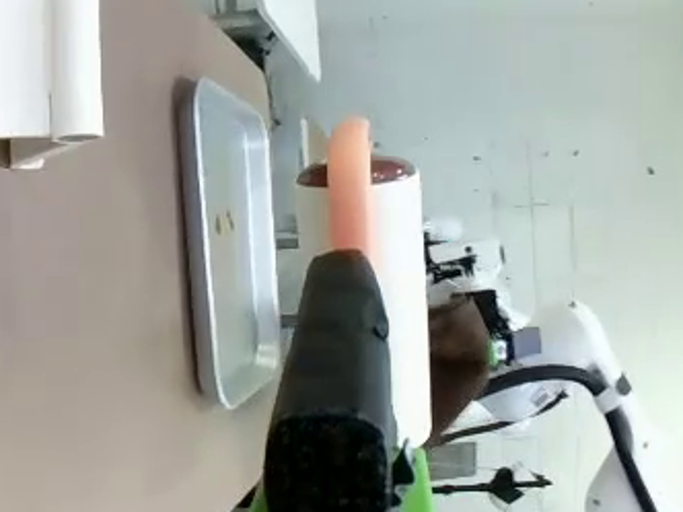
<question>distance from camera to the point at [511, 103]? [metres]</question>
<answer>Roughly 3.907 m from the viewpoint.</answer>
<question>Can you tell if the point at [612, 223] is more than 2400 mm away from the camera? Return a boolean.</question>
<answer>true</answer>
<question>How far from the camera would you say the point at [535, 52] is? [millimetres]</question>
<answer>It's roughly 3876 mm from the lens.</answer>
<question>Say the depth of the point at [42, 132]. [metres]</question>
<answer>Somewhere near 0.346 m.</answer>
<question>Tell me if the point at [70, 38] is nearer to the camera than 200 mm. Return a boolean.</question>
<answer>false</answer>
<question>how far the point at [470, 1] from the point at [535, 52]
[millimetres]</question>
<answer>About 453 mm apart.</answer>
